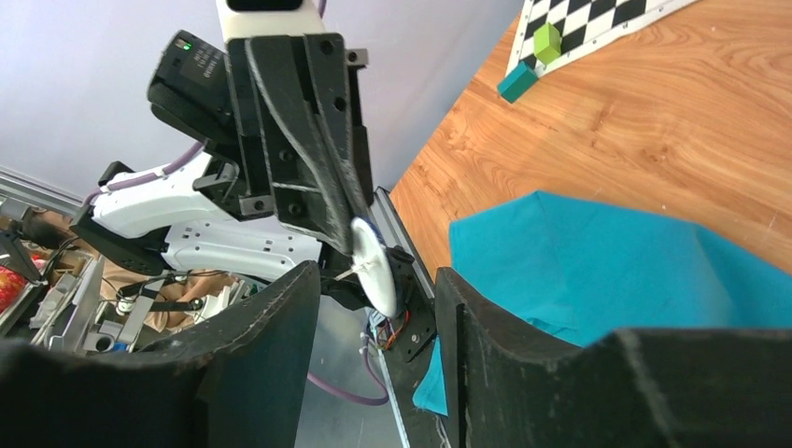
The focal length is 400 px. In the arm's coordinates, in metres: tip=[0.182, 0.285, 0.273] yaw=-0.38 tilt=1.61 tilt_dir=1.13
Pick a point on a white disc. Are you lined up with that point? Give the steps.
White disc: pixel (370, 259)
Spot straight below the gripper: (688, 416)
Error right in the picture: about -0.008 m
Error up in the picture: about 0.011 m
Picture right, in the arm's axes = (cos(yaw), sin(yaw)) = (cos(-0.38), sin(-0.38)) = (0.929, -0.371)
Picture up, in the arm's axes = (-sin(yaw), cos(yaw)) = (0.371, 0.929)
Move = error right * picture right + error up * picture up = -0.008 * (0.929, -0.371) + 0.011 * (0.371, 0.929) = (-0.003, 0.013) m
Target = tip + move = (0.182, 0.285) + (-0.003, 0.013) = (0.179, 0.298) m
Length of the move = sqrt((-0.003)^2 + 0.013^2) = 0.013 m
Lined up (within 0.02 m)? 0.013 < 0.02, so yes
